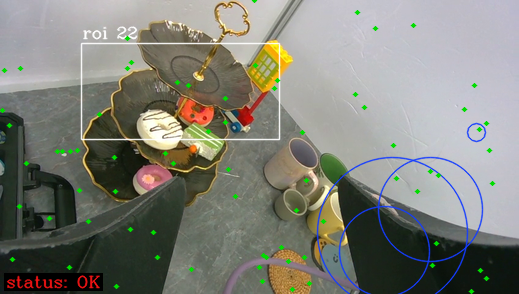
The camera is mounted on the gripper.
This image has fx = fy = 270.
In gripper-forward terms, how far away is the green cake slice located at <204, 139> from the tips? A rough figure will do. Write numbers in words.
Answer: twenty-one centimetres
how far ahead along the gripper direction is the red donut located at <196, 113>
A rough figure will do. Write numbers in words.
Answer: twenty-six centimetres
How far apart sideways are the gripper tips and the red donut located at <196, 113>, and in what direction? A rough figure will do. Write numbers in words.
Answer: left twelve centimetres
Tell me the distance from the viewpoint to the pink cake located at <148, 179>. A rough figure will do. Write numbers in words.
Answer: forty-six centimetres
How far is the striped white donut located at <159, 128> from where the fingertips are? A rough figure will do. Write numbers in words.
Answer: twenty-nine centimetres
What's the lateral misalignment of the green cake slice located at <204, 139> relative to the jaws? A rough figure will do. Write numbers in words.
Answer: left ten centimetres
